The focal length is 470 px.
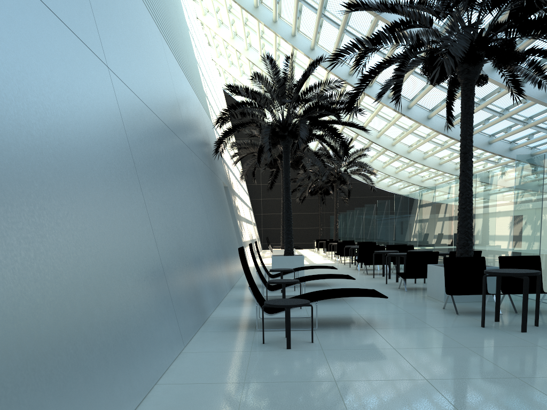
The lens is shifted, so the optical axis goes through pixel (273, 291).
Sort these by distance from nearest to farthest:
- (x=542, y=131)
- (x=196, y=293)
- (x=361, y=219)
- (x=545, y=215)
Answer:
(x=196, y=293) → (x=545, y=215) → (x=542, y=131) → (x=361, y=219)

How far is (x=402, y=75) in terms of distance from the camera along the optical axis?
305 inches

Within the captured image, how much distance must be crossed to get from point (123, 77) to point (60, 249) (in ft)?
12.0

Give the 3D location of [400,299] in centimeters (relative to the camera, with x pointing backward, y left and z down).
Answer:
(-919, -250, 15)

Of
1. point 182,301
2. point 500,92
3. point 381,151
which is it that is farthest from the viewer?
point 381,151

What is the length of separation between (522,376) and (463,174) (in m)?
5.68

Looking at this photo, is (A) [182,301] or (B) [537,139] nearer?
(A) [182,301]

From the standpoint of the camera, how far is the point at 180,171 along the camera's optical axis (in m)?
8.21

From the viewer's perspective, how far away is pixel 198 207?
932 cm

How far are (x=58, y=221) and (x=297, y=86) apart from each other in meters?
12.2

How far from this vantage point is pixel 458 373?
4343 millimetres

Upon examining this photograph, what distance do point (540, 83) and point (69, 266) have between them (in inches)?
425

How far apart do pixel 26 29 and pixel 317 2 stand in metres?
16.1

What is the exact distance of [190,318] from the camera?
6.27m

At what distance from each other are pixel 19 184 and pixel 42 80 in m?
1.14

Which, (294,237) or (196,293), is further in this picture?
(294,237)

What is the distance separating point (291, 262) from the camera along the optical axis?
14251mm

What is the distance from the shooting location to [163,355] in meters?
4.64

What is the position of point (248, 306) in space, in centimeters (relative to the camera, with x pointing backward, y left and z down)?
(-870, 47, 27)

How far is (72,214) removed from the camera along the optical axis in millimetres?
3314

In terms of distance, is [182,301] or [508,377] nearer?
[508,377]

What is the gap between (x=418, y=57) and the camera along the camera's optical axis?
29.7ft

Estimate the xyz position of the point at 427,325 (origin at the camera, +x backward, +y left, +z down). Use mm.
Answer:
(-6603, -2177, 479)
